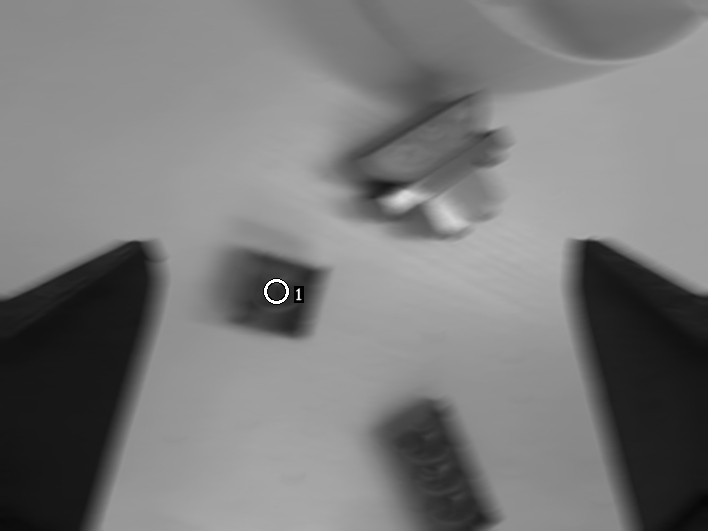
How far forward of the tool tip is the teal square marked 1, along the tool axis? Approx. 6.5 centimeters.
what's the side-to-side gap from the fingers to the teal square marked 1 About 3.9 centimeters left.
